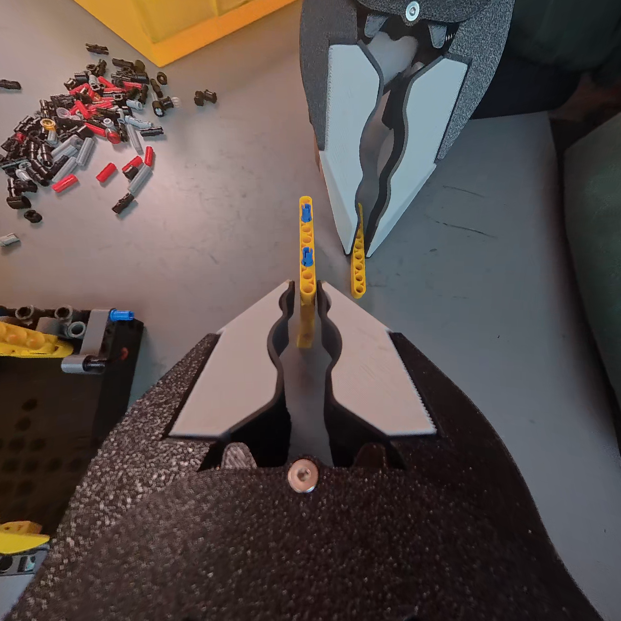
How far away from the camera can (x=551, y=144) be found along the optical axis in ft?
0.786

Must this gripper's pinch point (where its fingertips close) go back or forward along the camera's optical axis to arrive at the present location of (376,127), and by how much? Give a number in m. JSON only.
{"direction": "forward", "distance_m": 0.074}

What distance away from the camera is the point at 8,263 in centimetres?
15.9

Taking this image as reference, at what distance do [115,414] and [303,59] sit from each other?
0.191m

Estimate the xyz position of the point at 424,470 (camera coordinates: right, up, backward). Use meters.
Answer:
(0.025, -0.035, -0.057)

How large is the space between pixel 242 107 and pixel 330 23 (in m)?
0.134

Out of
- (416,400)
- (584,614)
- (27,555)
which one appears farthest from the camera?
(27,555)

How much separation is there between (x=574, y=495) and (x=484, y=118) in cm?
29.8

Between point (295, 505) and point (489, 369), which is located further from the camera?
point (489, 369)

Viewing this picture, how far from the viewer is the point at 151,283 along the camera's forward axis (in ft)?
0.537

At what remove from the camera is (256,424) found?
0.219 feet

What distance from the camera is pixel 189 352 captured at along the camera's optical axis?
0.087 m

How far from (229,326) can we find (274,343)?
0.019 m

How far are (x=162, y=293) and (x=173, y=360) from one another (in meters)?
0.044

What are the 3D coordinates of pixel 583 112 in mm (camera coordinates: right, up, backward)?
(271, 196, -259)

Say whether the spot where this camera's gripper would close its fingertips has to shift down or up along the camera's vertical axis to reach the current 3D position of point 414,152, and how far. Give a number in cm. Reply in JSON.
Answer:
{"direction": "up", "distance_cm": 7.0}

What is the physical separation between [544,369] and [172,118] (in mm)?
326

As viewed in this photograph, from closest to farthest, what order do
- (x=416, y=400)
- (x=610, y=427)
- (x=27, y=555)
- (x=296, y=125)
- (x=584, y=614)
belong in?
1. (x=584, y=614)
2. (x=416, y=400)
3. (x=27, y=555)
4. (x=610, y=427)
5. (x=296, y=125)

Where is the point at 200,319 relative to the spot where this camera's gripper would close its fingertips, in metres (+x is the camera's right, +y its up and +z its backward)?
(-0.067, -0.020, -0.007)

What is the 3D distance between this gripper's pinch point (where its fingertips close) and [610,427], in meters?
0.203

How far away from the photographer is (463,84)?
4.91 inches

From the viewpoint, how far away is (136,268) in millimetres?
166

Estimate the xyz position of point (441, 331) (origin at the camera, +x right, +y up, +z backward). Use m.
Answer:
(0.086, -0.013, -0.171)

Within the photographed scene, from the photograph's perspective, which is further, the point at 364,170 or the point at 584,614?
the point at 364,170

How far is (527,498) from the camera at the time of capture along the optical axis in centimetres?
5.2

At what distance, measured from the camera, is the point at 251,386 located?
2.98 inches
